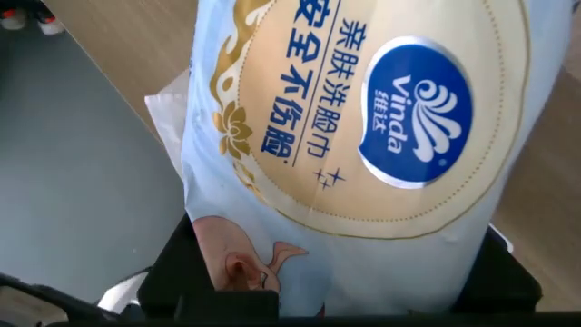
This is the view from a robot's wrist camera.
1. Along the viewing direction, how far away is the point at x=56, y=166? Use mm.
1108 mm
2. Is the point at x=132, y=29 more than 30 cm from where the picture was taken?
yes
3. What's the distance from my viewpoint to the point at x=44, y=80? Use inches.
46.3 in
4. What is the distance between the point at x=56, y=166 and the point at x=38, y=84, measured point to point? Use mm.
360 mm
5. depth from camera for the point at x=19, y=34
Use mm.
1220 mm
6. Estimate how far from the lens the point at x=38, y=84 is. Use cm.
117.4 cm
